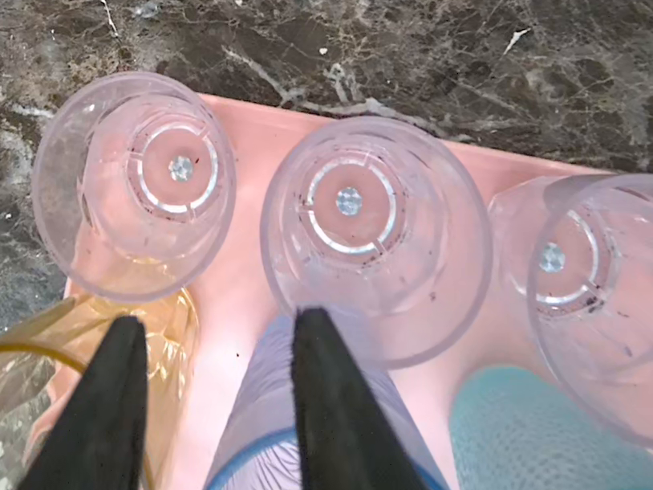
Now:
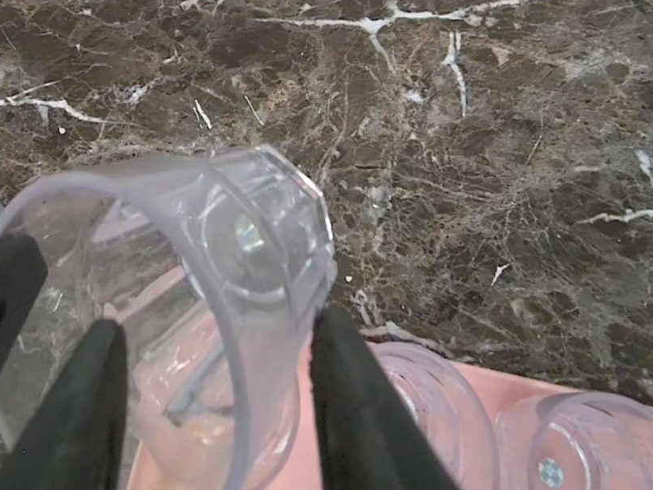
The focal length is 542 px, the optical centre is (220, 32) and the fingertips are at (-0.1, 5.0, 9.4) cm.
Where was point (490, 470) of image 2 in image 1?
[477, 256]
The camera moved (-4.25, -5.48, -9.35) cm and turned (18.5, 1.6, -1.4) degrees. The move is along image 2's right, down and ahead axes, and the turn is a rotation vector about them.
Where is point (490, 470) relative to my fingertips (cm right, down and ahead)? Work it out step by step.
Match in image 1: (477, 256)
Lens distortion: small, but non-square pixels can throw off triangulation
Depth by eye ≈ 25.0 cm
Right of the camera ≈ 12.5 cm
Down from the camera ≈ 19.0 cm
From the fingertips = (right, down, depth) - fingertips = (12.5, 19.0, 25.0) - (-0.1, 5.0, 9.4) = (12.6, 14.0, 15.6) cm
If I closed now, would that point be between the fingertips? no
